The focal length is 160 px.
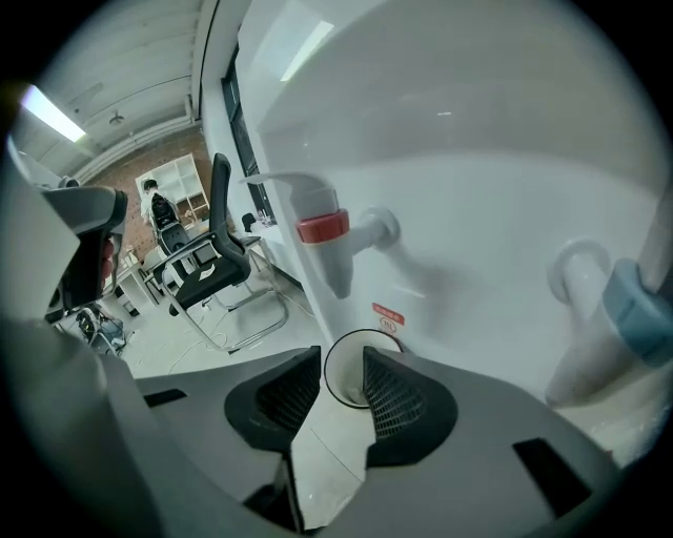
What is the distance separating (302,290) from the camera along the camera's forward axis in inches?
49.69

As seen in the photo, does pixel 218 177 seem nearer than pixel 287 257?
Yes

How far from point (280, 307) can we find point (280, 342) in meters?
0.334

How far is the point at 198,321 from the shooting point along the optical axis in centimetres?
114.8

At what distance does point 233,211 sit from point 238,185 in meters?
0.481

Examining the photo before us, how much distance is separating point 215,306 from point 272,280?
65.0cm

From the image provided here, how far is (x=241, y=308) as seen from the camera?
3.959ft

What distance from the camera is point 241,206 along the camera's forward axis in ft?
6.191

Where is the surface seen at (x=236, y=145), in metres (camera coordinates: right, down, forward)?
(-1.378, -1.637, 1.547)

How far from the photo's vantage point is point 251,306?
47.56 inches

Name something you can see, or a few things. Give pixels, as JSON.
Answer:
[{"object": "red tap", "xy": [321, 229]}, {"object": "white paper cup", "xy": [348, 368]}, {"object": "water dispenser", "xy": [473, 126]}]

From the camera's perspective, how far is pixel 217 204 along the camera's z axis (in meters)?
0.594

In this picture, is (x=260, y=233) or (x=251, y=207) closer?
(x=260, y=233)

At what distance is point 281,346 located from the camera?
32.39 inches

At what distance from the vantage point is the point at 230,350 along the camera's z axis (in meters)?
0.808

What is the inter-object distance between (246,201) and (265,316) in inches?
67.53

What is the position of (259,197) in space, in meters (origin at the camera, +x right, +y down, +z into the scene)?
(-1.110, -0.990, 1.917)
